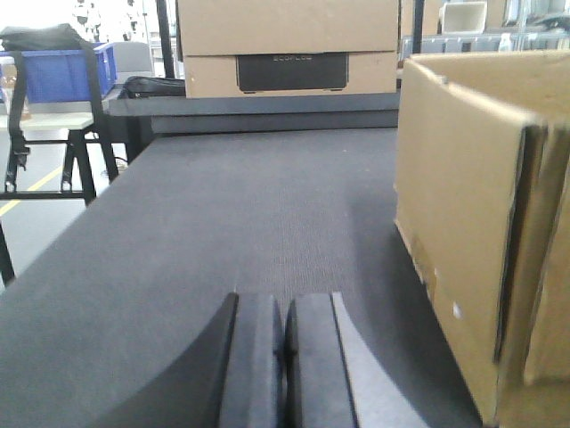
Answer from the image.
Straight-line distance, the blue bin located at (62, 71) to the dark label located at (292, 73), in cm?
87.4 centimetres
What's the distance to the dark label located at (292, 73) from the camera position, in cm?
97.1 centimetres
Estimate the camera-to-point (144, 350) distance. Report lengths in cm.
35.4 centimetres
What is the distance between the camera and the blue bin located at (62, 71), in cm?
143.8 centimetres
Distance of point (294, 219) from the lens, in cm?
56.8 centimetres
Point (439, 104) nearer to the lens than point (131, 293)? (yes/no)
yes
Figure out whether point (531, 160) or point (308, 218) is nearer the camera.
point (531, 160)
